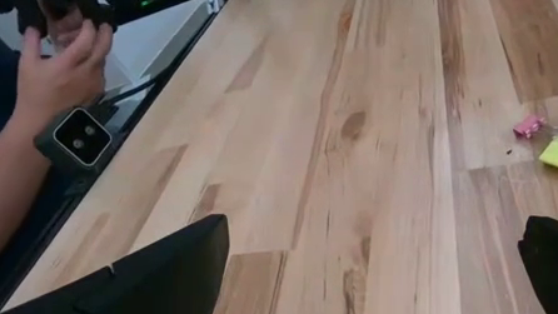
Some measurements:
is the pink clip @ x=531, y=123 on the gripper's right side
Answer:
Yes.
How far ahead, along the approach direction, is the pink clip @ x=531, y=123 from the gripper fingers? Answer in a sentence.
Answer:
Moving straight along its axis, the tool tip reaches the level of the pink clip @ x=531, y=123 after 12.8 cm.
